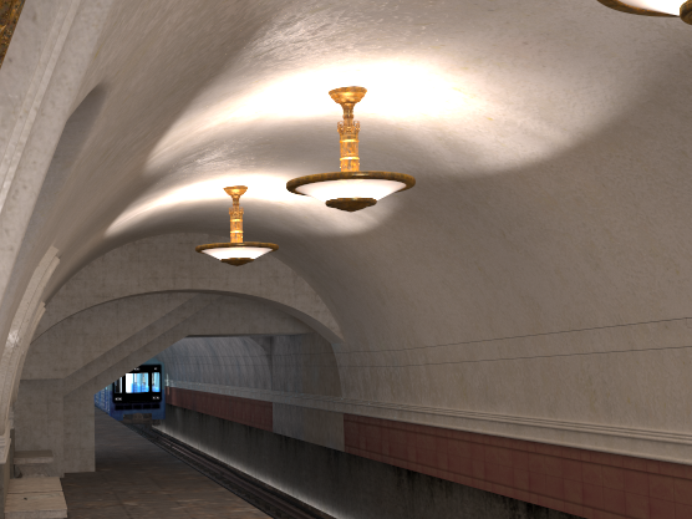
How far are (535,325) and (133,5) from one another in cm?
922

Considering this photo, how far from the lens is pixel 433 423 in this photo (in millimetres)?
14934

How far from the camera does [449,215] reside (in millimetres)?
11652

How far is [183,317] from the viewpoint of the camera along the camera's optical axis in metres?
19.3

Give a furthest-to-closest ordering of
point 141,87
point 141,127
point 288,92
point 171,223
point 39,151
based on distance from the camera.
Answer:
point 171,223 > point 288,92 > point 141,127 > point 141,87 > point 39,151

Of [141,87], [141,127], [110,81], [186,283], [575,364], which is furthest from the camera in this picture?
[186,283]

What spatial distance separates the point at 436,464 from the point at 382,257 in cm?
293

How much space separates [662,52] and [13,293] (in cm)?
423

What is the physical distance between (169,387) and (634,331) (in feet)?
112

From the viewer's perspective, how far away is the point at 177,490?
16.3 metres

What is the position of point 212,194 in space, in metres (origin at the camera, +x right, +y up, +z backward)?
(-1.68, 0.81, -13.77)

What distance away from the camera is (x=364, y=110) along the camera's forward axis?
937 cm

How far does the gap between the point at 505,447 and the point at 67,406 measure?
31.2 feet

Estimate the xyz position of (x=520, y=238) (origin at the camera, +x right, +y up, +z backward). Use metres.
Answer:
(1.68, 0.20, -10.82)

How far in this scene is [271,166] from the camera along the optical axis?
471 inches

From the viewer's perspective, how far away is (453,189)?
10952mm

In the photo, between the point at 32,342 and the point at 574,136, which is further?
the point at 32,342

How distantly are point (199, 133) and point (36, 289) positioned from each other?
302cm

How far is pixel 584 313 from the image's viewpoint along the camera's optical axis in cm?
1057

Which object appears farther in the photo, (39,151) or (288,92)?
(288,92)

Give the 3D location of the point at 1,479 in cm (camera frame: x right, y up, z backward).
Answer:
(-335, -215, -1052)

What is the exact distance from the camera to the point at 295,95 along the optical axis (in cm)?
859

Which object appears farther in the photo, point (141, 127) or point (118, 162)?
point (118, 162)
